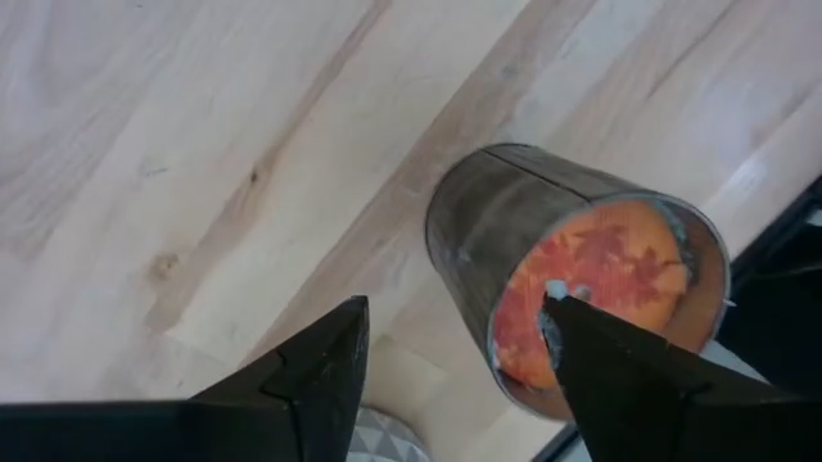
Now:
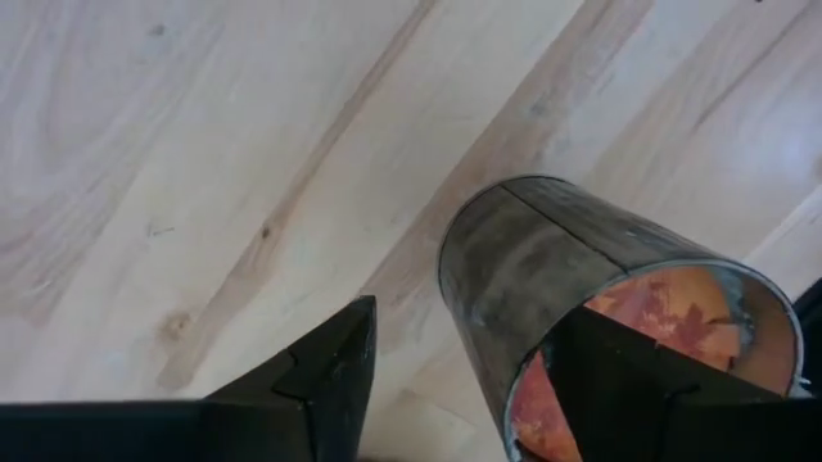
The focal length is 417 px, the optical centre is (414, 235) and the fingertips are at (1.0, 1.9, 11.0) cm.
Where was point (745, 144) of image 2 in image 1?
[692, 114]
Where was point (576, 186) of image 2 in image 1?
[547, 150]
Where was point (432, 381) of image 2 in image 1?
[407, 327]
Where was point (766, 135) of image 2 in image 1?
[710, 106]
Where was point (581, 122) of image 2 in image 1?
[548, 85]
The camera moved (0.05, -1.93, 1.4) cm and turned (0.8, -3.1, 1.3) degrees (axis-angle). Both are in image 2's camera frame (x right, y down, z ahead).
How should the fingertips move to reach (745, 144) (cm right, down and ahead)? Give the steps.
Same point in image 1: (692, 114)
Lens distortion: small
Corrected for the turn = (692, 114) rotated by (-0.8, 3.1, -1.3) degrees = (722, 109)
Shift in y = 109 - 144 = -35 px
Pixels from centre = 109 - 235 = -126 px
Depth = (focal length * move down - pixels from centre * move ahead) / shift = (417 * (-1.93) - (-126) * 1.4) / (-35) = (-804.81 - (-176.4)) / (-35) = -628.41 / (-35) = 18.0 cm
Right of the camera ≈ 14.5 cm
Down from the camera ≈ -4.0 cm
Offset = (right, down, depth) - fingertips = (14.5, -4.0, 18.0) - (1.0, 1.9, 11.0) = (13.5, -5.9, 7.0) cm
Between the fingers? no
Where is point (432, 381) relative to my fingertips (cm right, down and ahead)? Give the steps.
Same point in image 1: (407, 327)
Lens distortion: small
Corrected for the turn = (407, 327) rotated by (-0.8, 3.1, -1.3) degrees = (432, 333)
Shift in y = 333 - 381 = -48 px
Pixels from centre = 333 - 235 = 98 px
Depth = (focal length * move down - pixels from centre * move ahead) / shift = (417 * (-1.93) - 98 * 1.4) / (-48) = (-804.81 - 137.2) / (-48) = -942.01 / (-48) = 19.6 cm
Right of the camera = (x - centre x) * depth / focal length = (432 - 414) * 19.6 / 417 = 0.8 cm
Down from the camera = (y - centre y) * depth / focal length = (381 - 235) * 19.6 / 417 = 6.9 cm
Offset = (right, down, depth) - fingertips = (0.8, 6.9, 19.6) - (1.0, 1.9, 11.0) = (-0.2, 5.0, 8.6) cm
Between the fingers? no
